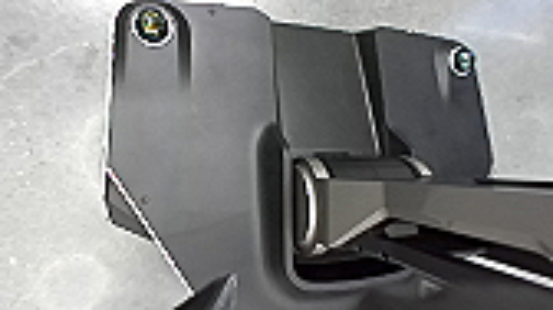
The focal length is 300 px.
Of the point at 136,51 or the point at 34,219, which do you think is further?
the point at 34,219

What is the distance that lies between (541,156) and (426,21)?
2.152 ft

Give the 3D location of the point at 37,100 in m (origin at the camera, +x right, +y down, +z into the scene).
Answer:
(-0.500, -0.114, 0.625)

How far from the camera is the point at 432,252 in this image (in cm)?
25.4

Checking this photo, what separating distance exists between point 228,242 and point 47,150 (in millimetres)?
501

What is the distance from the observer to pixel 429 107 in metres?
0.538

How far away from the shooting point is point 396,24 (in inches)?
35.44

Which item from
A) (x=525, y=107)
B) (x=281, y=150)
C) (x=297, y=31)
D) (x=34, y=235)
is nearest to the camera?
(x=281, y=150)

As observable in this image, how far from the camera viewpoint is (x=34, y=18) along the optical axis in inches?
24.47

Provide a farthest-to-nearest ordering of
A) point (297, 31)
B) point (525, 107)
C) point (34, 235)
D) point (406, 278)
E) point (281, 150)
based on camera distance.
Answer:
point (525, 107) → point (34, 235) → point (297, 31) → point (406, 278) → point (281, 150)

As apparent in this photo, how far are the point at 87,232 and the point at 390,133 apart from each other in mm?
648

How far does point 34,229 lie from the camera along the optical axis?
61.5 cm

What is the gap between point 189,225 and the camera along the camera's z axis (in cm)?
38.0

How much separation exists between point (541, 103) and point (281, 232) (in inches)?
47.66

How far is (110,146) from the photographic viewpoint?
0.377 m

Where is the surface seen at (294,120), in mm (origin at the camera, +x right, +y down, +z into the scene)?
(29, -56, 484)

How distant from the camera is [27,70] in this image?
61.9 centimetres

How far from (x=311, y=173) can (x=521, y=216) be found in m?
0.204

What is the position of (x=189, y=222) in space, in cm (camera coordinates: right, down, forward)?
(-11.1, 8.6, 38.0)

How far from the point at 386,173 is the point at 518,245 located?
0.626 feet

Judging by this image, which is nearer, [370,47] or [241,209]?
[241,209]

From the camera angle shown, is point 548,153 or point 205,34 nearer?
point 205,34

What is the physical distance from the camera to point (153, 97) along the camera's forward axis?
0.399 meters
